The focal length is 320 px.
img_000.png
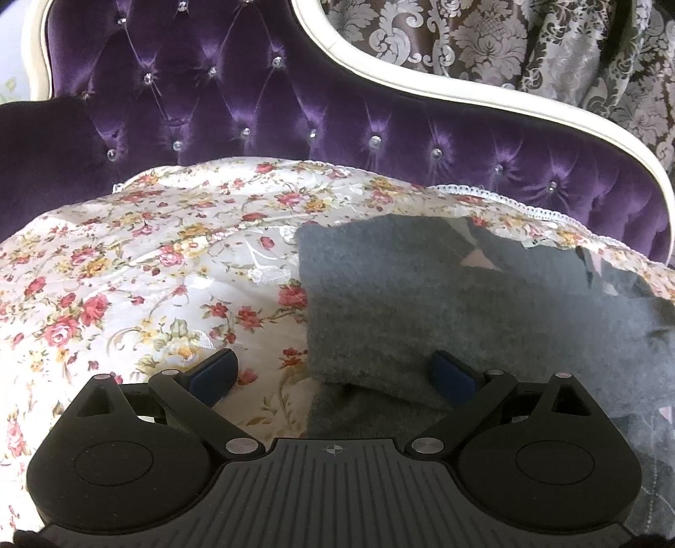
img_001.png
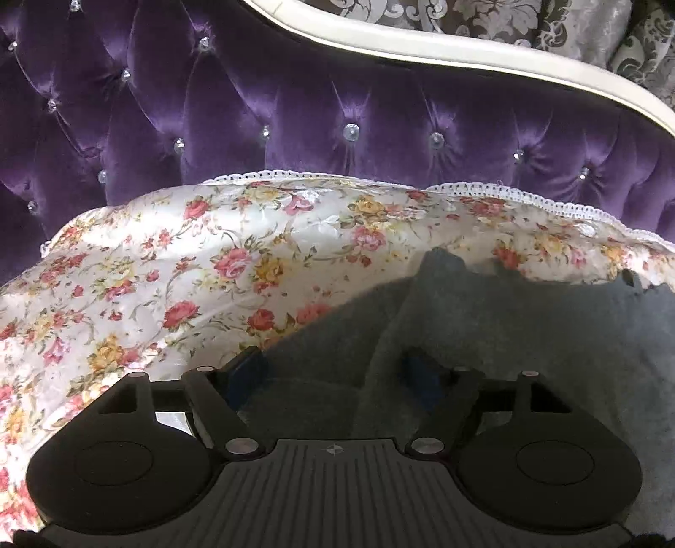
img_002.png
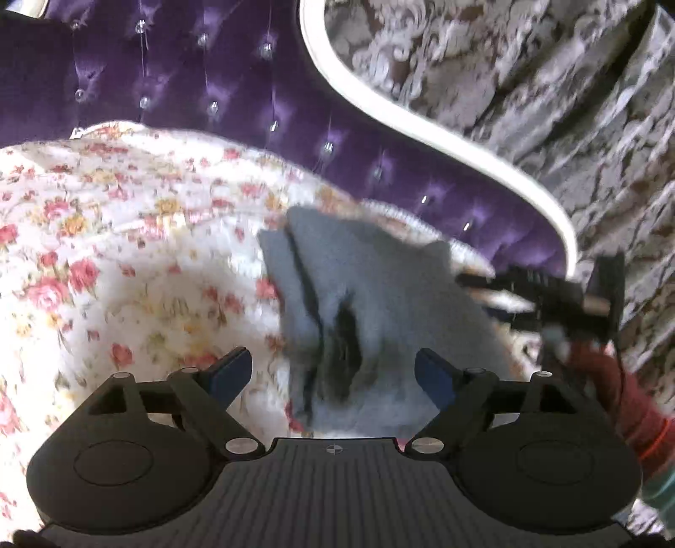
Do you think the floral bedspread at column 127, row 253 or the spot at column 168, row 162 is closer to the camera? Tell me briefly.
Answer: The floral bedspread at column 127, row 253, it seems.
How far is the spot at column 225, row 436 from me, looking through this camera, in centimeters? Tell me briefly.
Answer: 6.3 cm, roughly.
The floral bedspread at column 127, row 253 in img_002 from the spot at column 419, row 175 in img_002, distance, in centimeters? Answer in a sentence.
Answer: I'd say 44.4 cm.
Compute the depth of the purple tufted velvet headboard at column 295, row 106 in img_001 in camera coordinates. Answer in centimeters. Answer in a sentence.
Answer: The depth is 28.2 cm.
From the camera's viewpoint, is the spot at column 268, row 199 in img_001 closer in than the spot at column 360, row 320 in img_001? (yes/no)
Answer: No.
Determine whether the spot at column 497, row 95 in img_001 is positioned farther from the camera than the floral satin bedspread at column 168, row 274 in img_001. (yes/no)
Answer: Yes.
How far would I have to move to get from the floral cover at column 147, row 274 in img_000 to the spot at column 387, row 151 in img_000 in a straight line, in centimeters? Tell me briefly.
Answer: About 35.7 cm apart.
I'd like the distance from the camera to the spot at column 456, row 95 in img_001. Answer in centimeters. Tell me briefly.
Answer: 26.1 cm from the camera.
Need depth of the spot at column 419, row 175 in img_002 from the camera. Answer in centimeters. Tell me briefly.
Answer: 48.6 cm from the camera.
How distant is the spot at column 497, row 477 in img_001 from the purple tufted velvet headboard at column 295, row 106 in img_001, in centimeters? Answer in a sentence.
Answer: I get 32.8 cm.
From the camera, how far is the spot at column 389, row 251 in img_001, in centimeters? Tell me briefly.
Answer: 21.0 cm or so.
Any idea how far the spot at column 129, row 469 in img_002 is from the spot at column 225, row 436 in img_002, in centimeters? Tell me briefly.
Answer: Close to 2.5 cm.
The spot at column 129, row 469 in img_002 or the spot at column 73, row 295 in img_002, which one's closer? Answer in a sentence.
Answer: The spot at column 129, row 469 in img_002 is nearer the lens.
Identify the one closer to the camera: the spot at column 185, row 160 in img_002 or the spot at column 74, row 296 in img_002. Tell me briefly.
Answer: Looks like the spot at column 74, row 296 in img_002.
